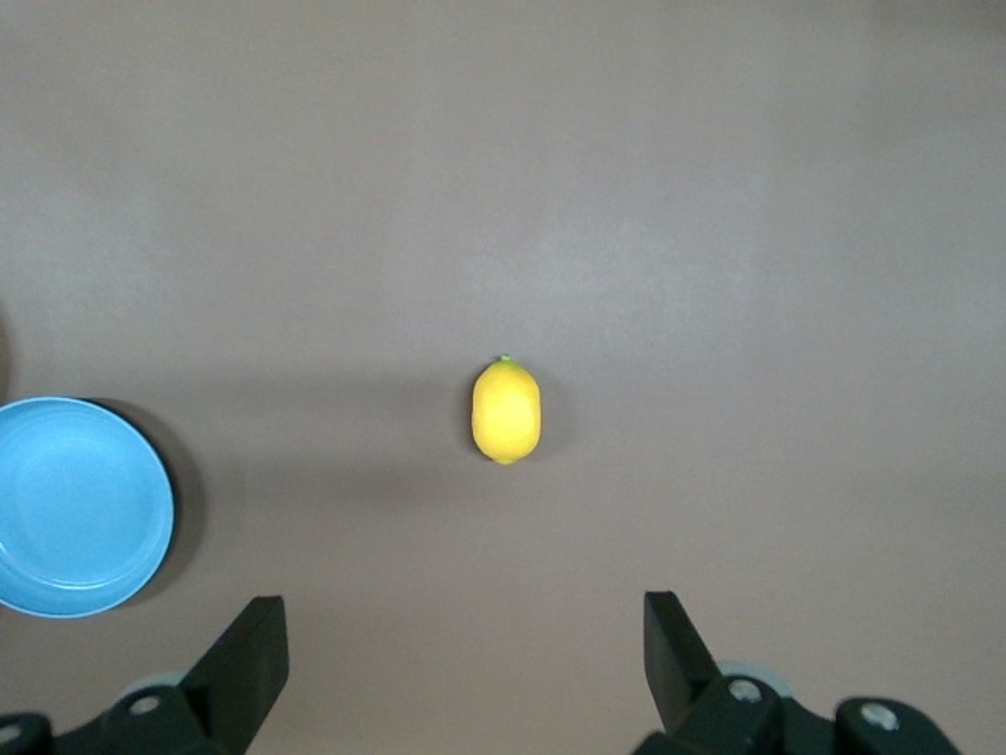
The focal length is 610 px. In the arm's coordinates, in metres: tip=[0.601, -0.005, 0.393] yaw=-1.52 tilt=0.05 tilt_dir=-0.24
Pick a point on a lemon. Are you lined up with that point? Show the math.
Lemon: pixel (505, 397)
Spot straight below the gripper: (484, 422)
Gap right in the picture ≈ 0.017 m
Gap up in the picture ≈ 0.021 m
Picture right, in the arm's axes = (cos(yaw), sin(yaw)) = (cos(-1.52), sin(-1.52)) = (0.051, -0.999)
Picture up, in the arm's axes = (-sin(yaw), cos(yaw)) = (0.999, 0.051)
Move = gap right * picture right + gap up * picture up = 0.017 * (0.051, -0.999) + 0.021 * (0.999, 0.051) = (0.022, -0.016) m
Goal = tip + move = (0.601, -0.005) + (0.022, -0.016) = (0.623, -0.021) m
Length of the move = sqrt(0.022^2 + (-0.016)^2) = 0.027 m
Lined up (within 0.02 m)? 0.027 >= 0.02, so no
